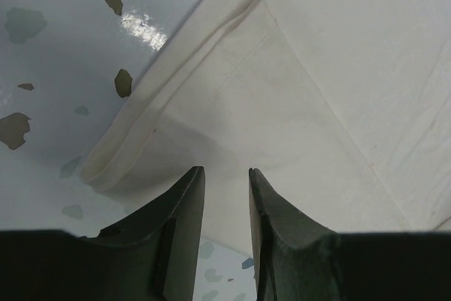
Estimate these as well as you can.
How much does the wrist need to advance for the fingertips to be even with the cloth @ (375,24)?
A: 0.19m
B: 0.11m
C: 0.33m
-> B
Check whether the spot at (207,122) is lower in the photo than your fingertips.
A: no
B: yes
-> A
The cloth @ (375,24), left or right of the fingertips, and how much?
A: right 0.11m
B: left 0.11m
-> A
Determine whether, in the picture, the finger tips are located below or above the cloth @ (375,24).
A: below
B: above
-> A
